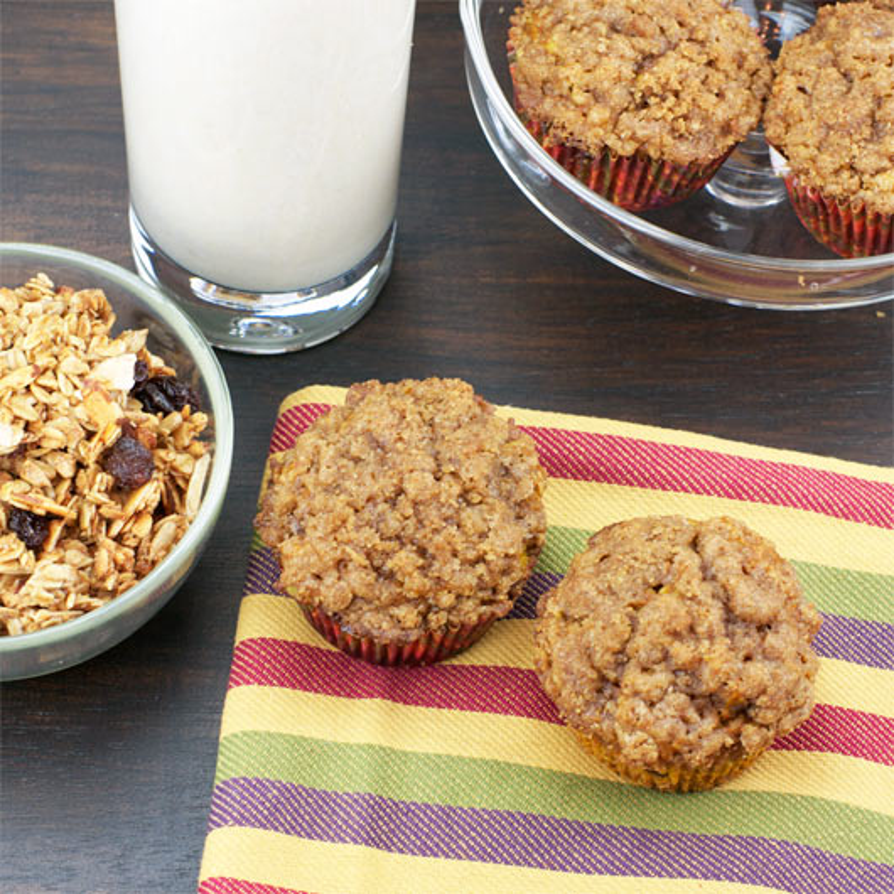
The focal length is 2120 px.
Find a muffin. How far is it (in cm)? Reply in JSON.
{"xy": [405, 520], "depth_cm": 52.7}
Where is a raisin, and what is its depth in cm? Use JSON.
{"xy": [164, 395], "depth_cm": 55.4}
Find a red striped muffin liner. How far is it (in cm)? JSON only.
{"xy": [621, 169], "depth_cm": 57.7}
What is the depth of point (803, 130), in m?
0.567
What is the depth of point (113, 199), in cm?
63.3
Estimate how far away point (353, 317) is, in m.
0.615
